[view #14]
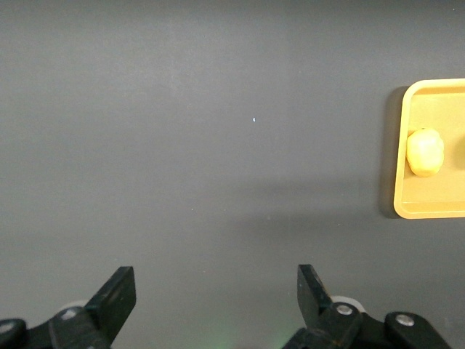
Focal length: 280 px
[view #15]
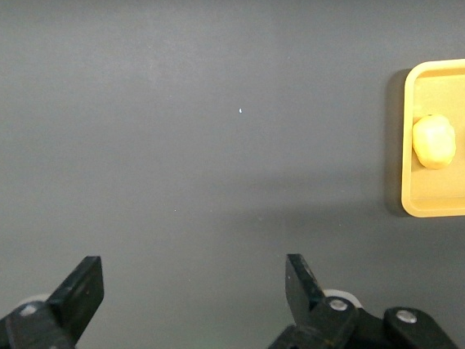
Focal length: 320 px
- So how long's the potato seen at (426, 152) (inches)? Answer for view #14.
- Around 3.5 inches, longest side.
